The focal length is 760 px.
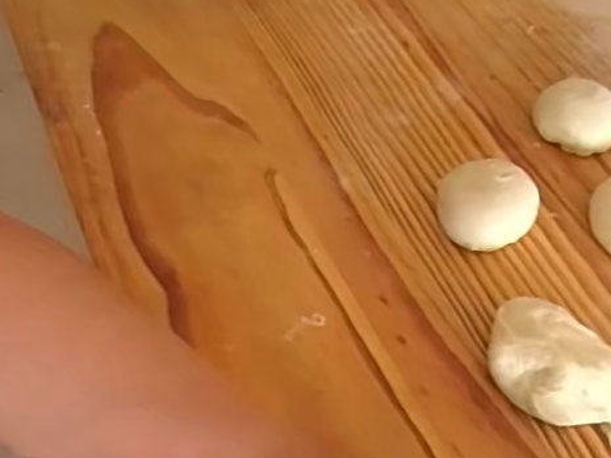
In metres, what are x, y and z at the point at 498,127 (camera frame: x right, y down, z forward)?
(0.151, -0.079, 0.574)

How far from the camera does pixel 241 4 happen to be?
0.687 metres

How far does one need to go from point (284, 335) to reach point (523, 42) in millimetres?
354

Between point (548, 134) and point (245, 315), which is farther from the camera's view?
point (548, 134)

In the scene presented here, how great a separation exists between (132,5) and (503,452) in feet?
1.624

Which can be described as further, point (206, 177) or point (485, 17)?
point (485, 17)

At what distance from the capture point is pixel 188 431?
29.2 cm

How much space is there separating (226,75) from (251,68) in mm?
22

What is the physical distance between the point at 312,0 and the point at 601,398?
447 mm

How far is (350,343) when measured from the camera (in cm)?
46.1

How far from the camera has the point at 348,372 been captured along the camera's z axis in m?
0.447

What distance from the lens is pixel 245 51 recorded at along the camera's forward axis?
2.116 feet

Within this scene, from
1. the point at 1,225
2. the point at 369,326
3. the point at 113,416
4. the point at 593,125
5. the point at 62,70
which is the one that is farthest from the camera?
the point at 62,70

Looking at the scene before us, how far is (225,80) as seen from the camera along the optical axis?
2.028 feet

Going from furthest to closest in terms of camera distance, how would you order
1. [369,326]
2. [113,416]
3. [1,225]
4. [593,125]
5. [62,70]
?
[62,70] → [593,125] → [369,326] → [1,225] → [113,416]

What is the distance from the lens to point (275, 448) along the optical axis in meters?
0.282

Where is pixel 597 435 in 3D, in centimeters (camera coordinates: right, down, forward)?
(16.4, 11.6, 41.6)

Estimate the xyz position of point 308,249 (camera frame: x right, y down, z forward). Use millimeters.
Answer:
(3, 13, 505)

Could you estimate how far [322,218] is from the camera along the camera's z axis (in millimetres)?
519

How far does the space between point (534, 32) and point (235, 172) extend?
30.9 centimetres

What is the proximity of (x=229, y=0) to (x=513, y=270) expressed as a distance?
14.65 inches

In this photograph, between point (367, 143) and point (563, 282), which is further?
point (367, 143)

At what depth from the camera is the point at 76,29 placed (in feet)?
2.081
